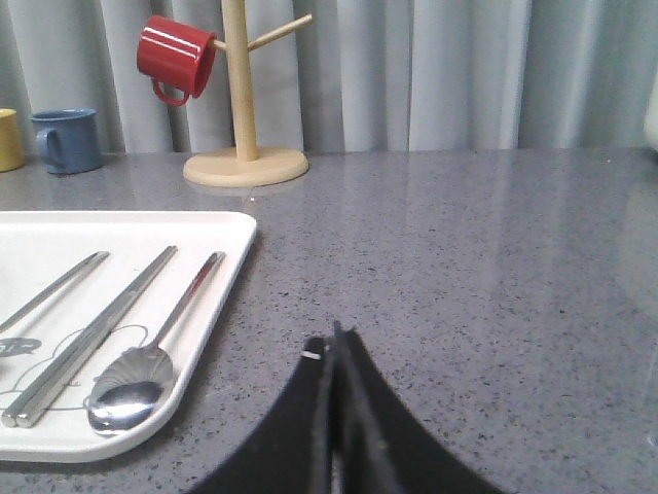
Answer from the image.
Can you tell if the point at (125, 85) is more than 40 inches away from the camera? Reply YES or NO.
NO
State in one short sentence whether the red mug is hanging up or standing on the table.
The red mug is hanging from the wooden stand.
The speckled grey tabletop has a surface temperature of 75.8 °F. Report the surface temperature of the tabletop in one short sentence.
The tabletop's surface temperature is 75.8 °F.
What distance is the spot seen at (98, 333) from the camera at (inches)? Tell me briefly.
About 11.4 inches.
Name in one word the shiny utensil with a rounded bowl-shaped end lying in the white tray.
Spoon
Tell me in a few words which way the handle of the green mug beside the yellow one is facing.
That mug is blue; handle faces left.
